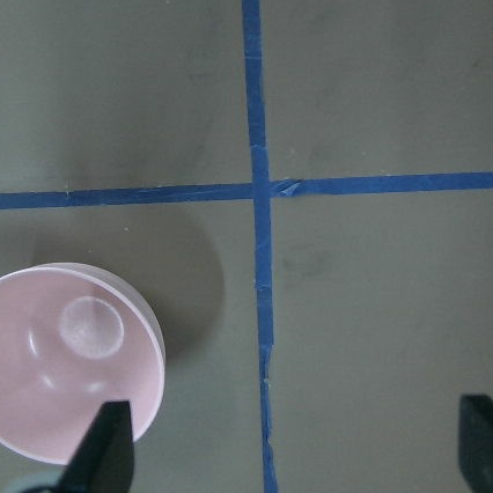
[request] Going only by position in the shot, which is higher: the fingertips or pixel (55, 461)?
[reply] The fingertips are higher in the shot.
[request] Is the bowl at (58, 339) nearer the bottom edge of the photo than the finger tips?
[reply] No.
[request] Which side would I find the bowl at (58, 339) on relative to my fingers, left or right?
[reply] left
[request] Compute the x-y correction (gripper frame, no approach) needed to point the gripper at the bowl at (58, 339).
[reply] You'd move 5.5 inches to the left and 1.6 inches down.
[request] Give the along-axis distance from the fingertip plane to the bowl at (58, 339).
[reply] That'd be 7.2 inches.
